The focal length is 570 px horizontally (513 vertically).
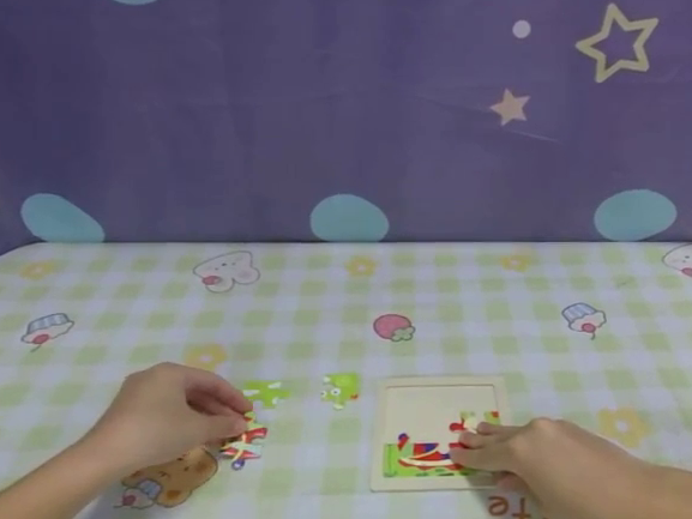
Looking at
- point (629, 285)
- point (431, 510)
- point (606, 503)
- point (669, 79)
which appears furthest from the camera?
point (629, 285)

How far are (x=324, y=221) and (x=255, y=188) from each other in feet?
0.262

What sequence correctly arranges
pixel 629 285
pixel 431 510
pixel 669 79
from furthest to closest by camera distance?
1. pixel 629 285
2. pixel 669 79
3. pixel 431 510

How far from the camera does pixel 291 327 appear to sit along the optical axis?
550mm

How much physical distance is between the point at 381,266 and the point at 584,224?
229 millimetres

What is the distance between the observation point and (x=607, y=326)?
0.511 m

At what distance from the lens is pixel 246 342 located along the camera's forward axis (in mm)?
537

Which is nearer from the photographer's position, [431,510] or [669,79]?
[431,510]

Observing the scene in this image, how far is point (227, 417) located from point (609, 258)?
42.8 cm

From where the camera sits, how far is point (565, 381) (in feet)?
1.509

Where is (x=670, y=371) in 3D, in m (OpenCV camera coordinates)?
(0.280, 0.108, 0.456)

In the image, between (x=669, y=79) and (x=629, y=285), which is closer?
(x=669, y=79)

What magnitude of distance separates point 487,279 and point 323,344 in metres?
0.188

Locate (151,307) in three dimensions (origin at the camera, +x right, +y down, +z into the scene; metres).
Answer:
(-0.186, 0.053, 0.588)

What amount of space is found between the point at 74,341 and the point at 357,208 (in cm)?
30.2

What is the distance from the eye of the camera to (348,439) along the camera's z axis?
0.434m

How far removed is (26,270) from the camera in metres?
0.659

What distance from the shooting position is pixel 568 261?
59.8 centimetres

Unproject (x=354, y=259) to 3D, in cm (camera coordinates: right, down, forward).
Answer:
(1.0, 0.1, 62.7)

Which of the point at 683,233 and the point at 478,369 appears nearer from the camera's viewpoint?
the point at 478,369

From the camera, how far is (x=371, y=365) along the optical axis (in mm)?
498

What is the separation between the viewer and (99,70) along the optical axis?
1.770ft

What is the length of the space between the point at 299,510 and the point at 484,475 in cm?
13.1
